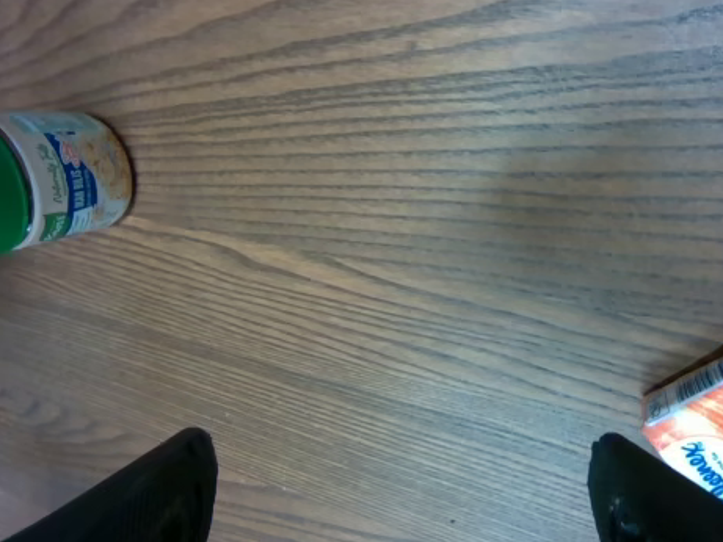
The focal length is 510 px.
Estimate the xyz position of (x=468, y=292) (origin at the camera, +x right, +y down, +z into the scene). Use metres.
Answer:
(0.050, 0.010, 0.233)

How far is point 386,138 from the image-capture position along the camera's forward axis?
0.751ft

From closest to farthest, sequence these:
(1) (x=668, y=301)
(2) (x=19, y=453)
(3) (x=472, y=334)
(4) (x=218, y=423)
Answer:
(1) (x=668, y=301), (3) (x=472, y=334), (4) (x=218, y=423), (2) (x=19, y=453)

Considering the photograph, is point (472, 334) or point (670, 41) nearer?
point (670, 41)

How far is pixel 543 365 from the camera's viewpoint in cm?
22.7

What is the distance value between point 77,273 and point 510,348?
282 mm

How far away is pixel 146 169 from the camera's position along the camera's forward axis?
29.6 centimetres

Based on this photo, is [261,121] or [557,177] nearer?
[557,177]

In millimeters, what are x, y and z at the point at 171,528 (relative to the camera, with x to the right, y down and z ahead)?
(-30, 41, 83)

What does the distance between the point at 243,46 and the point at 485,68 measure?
0.385 ft

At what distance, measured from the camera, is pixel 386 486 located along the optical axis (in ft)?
0.949

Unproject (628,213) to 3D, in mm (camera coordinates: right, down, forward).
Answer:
(106, -23, 194)

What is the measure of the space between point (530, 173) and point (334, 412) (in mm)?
169

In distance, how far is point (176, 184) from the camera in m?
0.290

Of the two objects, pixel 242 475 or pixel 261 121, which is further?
pixel 242 475

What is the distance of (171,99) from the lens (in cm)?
27.4

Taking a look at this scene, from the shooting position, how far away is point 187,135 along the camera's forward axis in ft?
0.907

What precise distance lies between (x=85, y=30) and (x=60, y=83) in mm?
38

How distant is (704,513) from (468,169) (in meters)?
0.174

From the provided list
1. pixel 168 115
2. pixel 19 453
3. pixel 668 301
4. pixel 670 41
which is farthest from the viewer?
pixel 19 453

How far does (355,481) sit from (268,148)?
0.193 m

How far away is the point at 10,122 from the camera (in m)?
0.245

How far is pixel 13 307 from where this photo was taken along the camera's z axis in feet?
1.283
